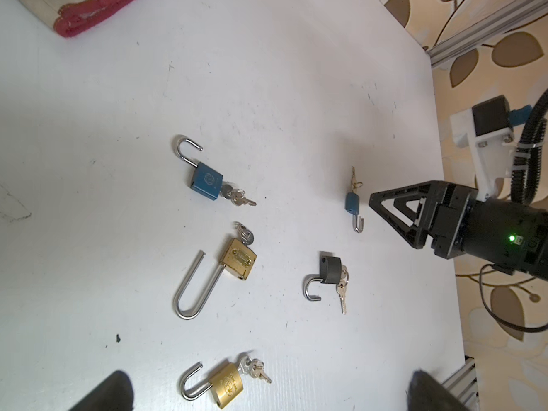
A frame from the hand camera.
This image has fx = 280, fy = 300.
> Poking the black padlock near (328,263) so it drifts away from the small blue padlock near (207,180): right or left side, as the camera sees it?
left
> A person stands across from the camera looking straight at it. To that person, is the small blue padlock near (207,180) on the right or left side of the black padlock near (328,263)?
right
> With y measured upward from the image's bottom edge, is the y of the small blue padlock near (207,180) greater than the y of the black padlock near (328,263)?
yes
